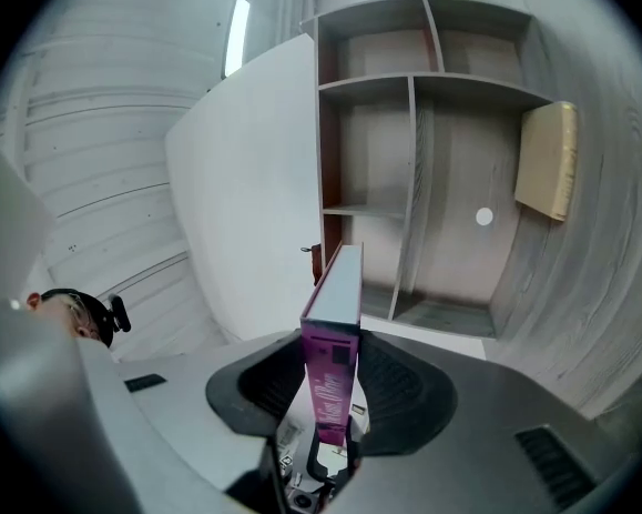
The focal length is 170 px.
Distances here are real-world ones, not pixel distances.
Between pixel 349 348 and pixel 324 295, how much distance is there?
35 mm

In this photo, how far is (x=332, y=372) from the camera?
100mm

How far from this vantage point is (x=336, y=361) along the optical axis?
0.096m

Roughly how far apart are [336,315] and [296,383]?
56 millimetres

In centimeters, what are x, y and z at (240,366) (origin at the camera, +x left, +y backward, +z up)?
(3.4, -6.0, -4.6)

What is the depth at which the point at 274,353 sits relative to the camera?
0.249 feet

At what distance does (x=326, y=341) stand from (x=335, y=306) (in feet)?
0.068

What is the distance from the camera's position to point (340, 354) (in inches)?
3.68

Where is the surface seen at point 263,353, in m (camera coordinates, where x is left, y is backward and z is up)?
(0.028, -0.074, -0.047)

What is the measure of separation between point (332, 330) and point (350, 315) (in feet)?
0.043

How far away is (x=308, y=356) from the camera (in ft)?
0.328

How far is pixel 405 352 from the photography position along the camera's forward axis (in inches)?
2.73

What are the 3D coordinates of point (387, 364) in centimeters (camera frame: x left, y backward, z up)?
(-3.2, -7.2, -5.4)

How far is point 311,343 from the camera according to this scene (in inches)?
3.78

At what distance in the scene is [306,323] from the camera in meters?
0.091

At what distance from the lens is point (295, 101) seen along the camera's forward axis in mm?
199
